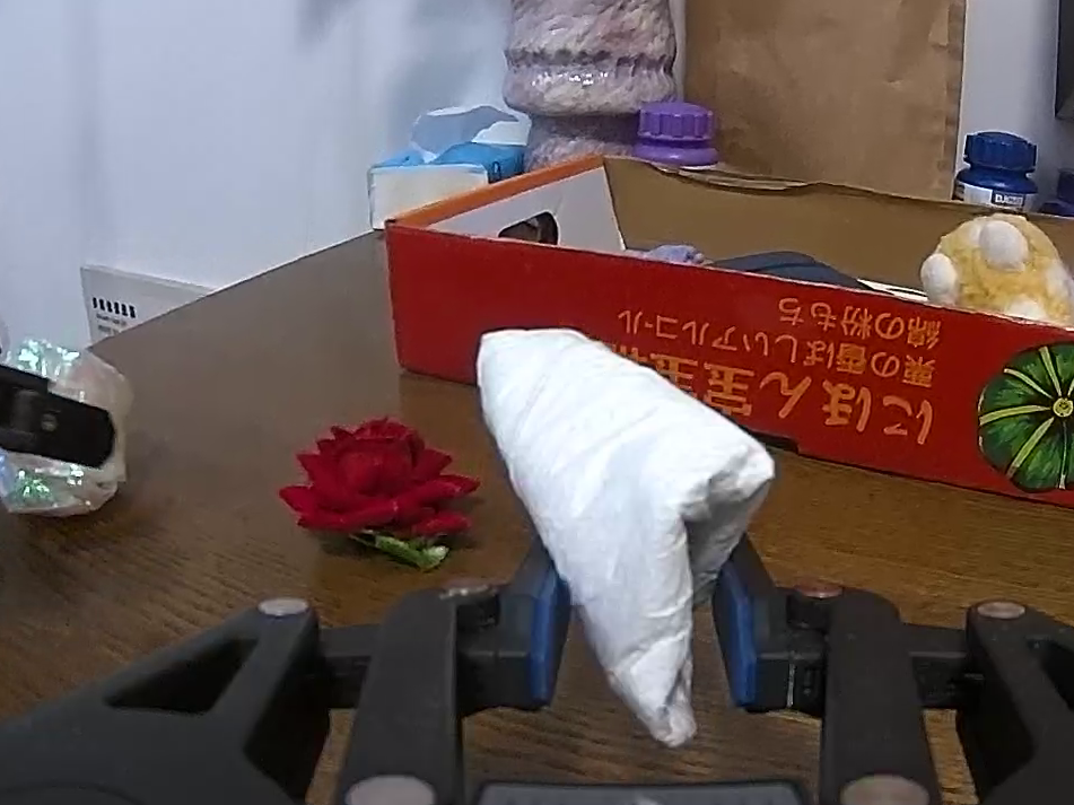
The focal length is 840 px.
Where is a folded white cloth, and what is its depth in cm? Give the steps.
Position in the image: (627, 487)
Opposite edges: (550, 556), (766, 449)
Size in the image = sqrt((766 - 550)^2 + (556 - 449)^2) = 241 px
Real size ≈ 3.5 cm
Depth = focal length * real size / size in the image = 840 * 3.5 / 241 = 12.2 cm
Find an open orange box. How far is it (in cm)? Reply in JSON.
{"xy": [750, 375], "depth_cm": 31.3}
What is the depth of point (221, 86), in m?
0.87
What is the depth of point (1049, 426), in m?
0.27
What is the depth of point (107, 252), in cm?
106.5
